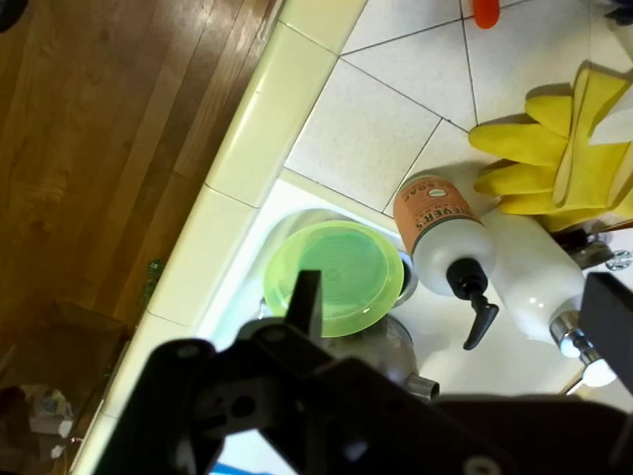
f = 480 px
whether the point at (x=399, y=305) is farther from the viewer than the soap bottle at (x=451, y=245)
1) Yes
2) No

1)

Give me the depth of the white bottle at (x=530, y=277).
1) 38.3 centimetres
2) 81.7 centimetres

1)

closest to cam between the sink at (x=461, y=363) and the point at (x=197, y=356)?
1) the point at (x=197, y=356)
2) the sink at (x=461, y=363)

1)

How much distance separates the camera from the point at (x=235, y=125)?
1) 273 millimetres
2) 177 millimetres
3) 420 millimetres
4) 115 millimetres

3)

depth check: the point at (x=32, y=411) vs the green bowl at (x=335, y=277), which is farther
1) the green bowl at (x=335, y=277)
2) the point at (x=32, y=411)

2)

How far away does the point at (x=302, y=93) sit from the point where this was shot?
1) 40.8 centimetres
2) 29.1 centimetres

1)

